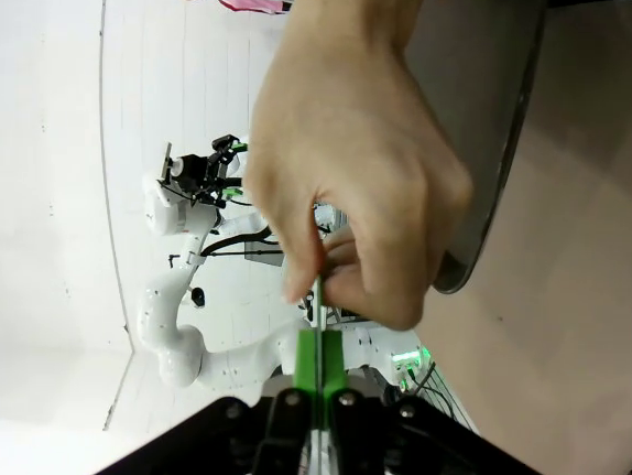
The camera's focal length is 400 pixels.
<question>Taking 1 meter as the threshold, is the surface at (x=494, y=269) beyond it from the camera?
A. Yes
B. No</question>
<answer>B</answer>
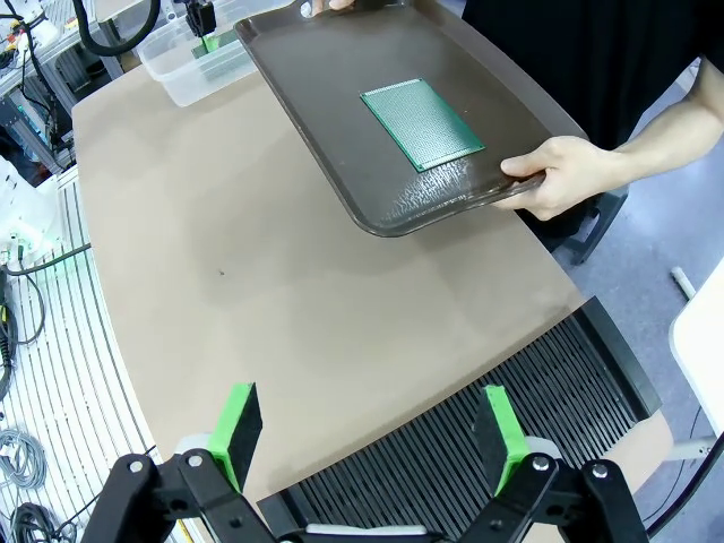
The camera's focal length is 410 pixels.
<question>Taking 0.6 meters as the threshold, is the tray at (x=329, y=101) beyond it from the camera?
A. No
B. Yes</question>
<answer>A</answer>
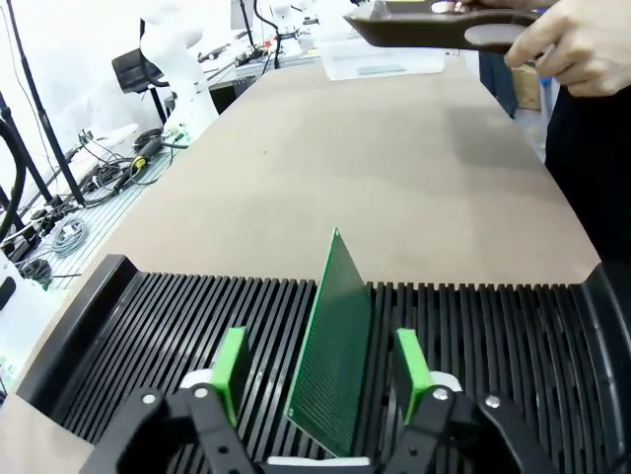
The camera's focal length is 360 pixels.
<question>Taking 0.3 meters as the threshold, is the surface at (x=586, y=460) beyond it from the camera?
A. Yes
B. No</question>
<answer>B</answer>
